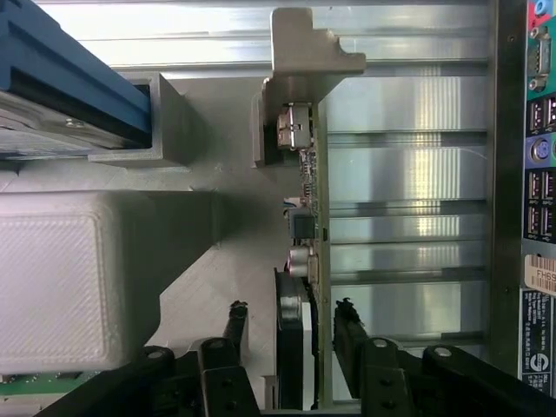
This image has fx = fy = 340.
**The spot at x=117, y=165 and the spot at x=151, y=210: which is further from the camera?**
the spot at x=117, y=165

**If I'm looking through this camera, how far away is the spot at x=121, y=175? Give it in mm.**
189 mm

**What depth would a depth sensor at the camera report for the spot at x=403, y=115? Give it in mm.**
194 mm

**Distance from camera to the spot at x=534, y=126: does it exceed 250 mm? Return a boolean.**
false

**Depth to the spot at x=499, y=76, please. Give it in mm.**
176 mm

